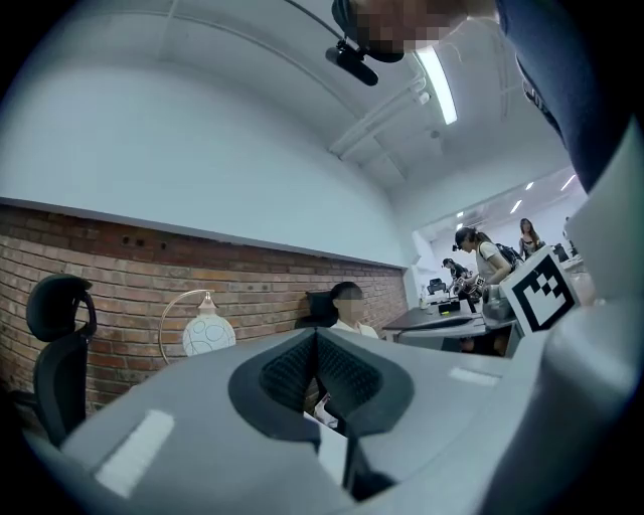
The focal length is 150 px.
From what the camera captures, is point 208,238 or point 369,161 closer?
point 208,238

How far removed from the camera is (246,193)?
752 millimetres

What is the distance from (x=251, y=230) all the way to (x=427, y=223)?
2869 millimetres

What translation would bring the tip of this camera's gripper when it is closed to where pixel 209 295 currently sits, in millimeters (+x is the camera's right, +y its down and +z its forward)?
(-297, 53, 235)

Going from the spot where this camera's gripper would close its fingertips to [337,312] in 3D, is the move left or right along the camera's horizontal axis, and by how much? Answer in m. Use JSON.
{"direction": "right", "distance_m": 0.109}

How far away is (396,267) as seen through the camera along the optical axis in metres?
2.197

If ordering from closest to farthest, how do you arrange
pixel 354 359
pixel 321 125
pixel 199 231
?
pixel 354 359
pixel 199 231
pixel 321 125

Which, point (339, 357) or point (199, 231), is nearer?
point (339, 357)

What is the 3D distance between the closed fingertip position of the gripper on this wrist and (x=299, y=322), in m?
0.797

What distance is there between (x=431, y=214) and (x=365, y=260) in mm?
1980

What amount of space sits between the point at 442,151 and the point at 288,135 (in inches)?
116.97

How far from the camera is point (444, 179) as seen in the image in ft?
7.240

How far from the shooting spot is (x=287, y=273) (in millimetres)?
958

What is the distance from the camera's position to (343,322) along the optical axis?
859 mm

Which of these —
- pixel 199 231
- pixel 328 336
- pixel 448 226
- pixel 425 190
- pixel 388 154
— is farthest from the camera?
pixel 448 226

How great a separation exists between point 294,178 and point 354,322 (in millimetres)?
1074

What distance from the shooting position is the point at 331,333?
100 millimetres

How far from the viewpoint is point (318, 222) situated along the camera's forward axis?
1108mm

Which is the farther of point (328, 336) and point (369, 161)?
point (369, 161)

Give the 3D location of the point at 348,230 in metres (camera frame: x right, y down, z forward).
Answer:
(0.267, -0.224, 1.377)

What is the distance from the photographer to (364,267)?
1659mm

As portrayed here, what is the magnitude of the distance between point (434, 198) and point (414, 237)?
33.17 inches

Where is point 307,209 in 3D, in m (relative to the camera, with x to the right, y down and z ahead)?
(-0.087, -0.326, 1.064)

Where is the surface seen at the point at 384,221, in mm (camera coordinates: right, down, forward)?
(1020, -522, 2245)

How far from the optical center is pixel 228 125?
760mm

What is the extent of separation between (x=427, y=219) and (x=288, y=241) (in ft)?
8.844

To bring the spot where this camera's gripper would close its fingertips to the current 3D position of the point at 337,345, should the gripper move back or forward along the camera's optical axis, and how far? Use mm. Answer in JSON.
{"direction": "back", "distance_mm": 24}
